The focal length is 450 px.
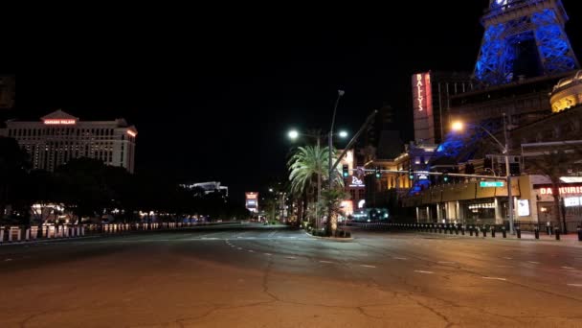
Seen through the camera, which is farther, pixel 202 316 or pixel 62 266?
pixel 62 266

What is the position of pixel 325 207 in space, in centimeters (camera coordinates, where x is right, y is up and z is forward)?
(291, -362, 3728)

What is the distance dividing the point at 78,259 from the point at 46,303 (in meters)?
10.4

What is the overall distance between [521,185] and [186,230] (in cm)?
4497

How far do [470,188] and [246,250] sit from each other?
1808 inches

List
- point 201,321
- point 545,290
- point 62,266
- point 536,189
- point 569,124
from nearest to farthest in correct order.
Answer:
point 201,321
point 545,290
point 62,266
point 536,189
point 569,124

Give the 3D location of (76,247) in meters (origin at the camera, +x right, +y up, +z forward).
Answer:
(-12.75, -4.97, 26.59)

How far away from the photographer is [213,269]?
15008 millimetres

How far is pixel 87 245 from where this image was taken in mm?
29812

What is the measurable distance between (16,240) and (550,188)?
165ft

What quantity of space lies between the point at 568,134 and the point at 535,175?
1228 cm

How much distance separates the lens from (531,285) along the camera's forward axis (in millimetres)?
11578

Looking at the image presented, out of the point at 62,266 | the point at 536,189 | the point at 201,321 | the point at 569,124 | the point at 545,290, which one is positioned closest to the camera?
the point at 201,321

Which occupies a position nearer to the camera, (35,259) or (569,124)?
(35,259)

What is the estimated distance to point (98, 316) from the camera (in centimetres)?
795

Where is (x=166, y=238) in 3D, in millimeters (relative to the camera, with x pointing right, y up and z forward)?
(-10878, -6460, 39031)

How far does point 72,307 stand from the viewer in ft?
28.8

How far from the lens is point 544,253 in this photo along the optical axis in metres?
22.5

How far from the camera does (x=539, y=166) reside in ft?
139

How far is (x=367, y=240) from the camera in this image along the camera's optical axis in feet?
116

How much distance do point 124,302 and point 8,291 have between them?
371cm

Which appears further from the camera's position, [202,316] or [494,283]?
[494,283]

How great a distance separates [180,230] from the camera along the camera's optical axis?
6619 centimetres
